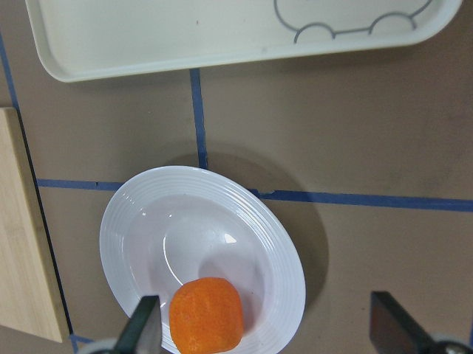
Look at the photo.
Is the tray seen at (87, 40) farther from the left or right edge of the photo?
right
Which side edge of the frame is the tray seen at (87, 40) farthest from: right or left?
right
